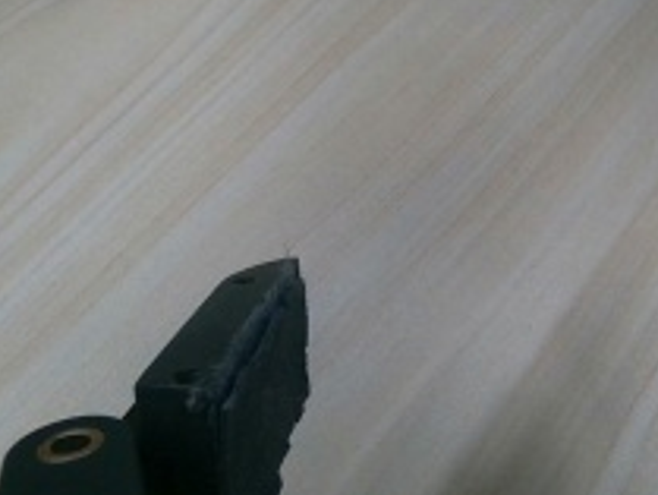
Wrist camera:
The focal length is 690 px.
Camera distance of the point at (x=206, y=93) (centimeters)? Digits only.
18.0

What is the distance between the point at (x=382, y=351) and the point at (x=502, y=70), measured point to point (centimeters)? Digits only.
8.1

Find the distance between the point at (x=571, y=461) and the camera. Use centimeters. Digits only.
12.9

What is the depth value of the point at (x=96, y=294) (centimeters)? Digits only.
15.8

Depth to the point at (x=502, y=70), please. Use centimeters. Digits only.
17.3

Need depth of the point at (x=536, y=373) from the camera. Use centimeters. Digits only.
13.8

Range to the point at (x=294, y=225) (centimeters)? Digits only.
16.0

